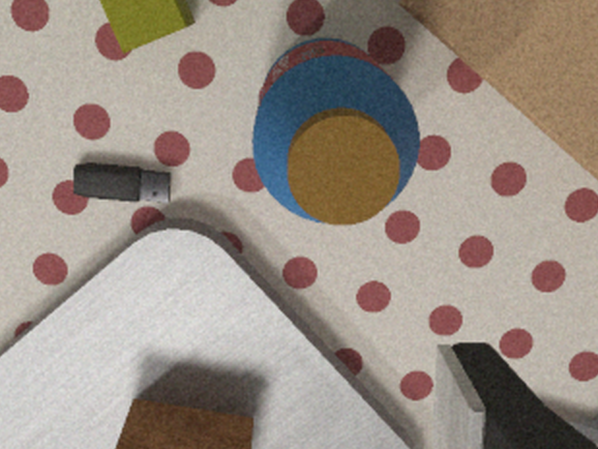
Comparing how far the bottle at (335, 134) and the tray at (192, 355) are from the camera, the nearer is the bottle.
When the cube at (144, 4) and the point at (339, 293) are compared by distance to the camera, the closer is the cube at (144, 4).
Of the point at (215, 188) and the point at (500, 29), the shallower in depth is the point at (500, 29).
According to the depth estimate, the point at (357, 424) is 361 mm from the camera.
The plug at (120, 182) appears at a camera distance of 319 mm.
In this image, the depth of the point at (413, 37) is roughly 311 mm.
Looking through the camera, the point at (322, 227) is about 335 mm away.
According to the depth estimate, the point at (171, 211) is 332 mm from the camera.
